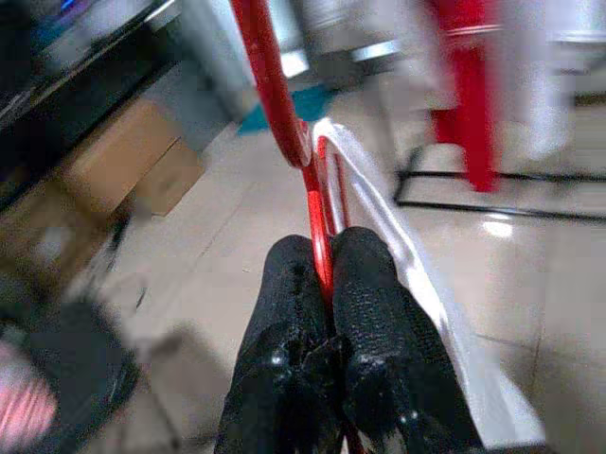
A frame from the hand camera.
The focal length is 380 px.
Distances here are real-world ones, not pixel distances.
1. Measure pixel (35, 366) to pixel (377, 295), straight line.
103.8 cm
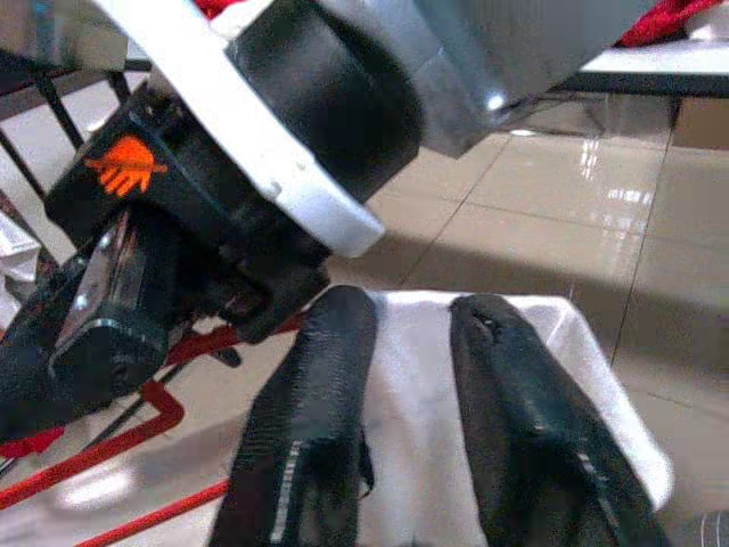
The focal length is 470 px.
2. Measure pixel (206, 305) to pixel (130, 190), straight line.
3.4 cm
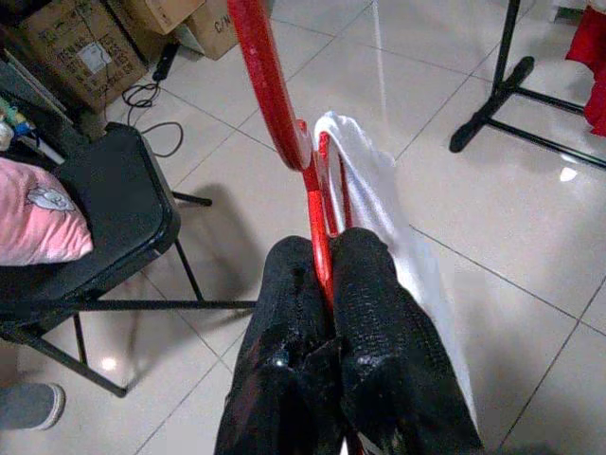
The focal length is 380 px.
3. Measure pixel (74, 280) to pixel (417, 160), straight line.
85.0 cm
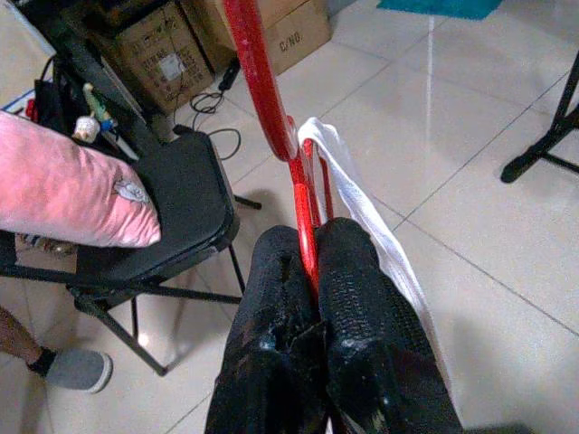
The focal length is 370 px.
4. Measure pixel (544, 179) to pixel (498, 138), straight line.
18.5 cm
